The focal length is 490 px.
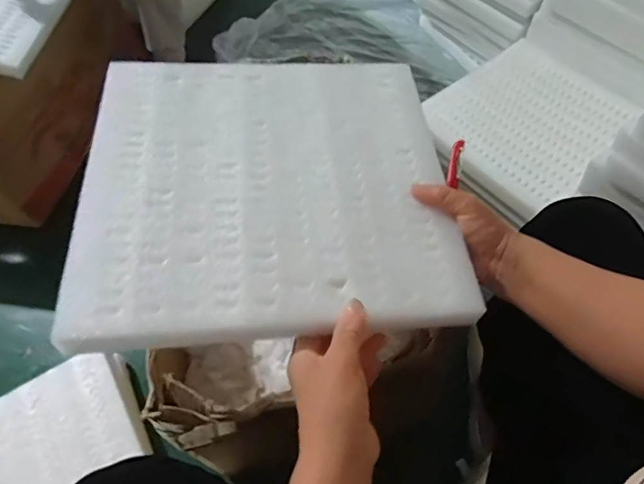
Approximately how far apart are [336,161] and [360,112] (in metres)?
0.083

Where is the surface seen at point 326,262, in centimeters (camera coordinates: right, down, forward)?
(0.4, 1.7, 43.2)

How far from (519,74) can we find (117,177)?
2.806ft

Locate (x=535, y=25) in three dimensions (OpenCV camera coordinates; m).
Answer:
(0.445, -0.450, 1.009)

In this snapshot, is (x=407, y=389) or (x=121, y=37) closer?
(x=407, y=389)

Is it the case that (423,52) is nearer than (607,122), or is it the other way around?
(607,122)

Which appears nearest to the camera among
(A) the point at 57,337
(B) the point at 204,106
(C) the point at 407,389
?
(A) the point at 57,337

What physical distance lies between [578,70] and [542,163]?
27.4 centimetres

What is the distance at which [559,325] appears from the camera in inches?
17.50

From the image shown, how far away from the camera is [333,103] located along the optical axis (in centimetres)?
55.3

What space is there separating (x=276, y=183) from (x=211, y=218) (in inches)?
2.84

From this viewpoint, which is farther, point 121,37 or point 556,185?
point 121,37

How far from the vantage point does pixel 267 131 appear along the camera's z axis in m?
0.515

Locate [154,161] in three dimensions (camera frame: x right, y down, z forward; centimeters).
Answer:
(-16.1, -7.8, 48.0)

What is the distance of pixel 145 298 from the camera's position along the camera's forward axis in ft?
1.312

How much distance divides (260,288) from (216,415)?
0.156 meters

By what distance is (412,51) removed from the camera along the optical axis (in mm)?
1321

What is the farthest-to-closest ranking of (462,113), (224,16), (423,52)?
(224,16) > (423,52) > (462,113)

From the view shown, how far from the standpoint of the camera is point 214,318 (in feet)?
1.289

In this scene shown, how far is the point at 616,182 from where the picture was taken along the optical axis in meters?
0.617

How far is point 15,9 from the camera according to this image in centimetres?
94.6

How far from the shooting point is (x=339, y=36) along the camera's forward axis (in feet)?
4.492

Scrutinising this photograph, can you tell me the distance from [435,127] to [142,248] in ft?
2.222
